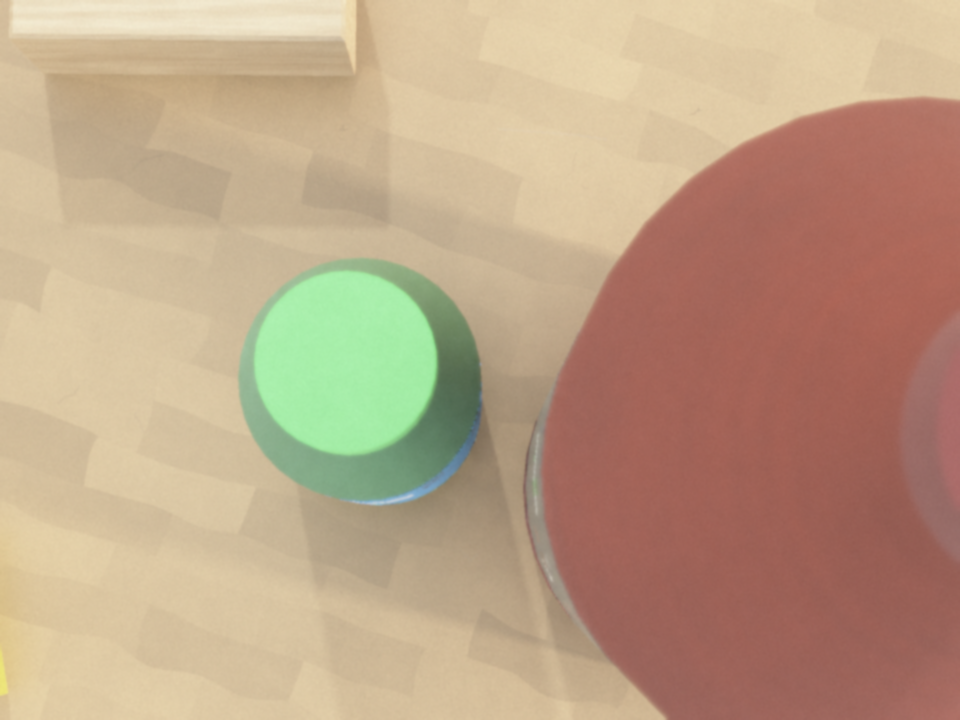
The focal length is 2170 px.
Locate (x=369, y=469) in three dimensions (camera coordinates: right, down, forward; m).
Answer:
(-0.020, 0.019, 0.385)

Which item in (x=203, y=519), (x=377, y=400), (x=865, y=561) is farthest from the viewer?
(x=203, y=519)

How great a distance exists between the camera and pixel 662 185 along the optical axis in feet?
1.63

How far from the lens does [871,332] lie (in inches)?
8.40

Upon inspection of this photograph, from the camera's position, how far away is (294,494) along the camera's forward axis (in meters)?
0.49

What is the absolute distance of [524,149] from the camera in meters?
0.50

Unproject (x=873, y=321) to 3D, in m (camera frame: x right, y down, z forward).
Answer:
(0.039, -0.004, 0.214)

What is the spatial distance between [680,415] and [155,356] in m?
0.27

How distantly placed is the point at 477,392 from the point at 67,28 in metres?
0.13

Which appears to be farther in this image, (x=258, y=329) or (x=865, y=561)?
(x=258, y=329)

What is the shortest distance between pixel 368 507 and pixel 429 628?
31 millimetres

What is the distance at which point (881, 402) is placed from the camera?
0.675ft

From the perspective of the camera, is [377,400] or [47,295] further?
[47,295]

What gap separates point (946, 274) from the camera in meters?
0.21

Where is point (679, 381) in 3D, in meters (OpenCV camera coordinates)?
(0.022, 0.002, 0.239)

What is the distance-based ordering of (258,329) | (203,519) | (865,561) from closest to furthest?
1. (865,561)
2. (258,329)
3. (203,519)

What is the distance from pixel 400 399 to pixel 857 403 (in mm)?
157

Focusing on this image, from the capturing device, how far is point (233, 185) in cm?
49.8

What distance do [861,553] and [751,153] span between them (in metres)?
0.06

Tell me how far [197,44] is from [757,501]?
271mm

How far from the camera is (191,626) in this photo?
1.607 feet

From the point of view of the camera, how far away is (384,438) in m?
0.36
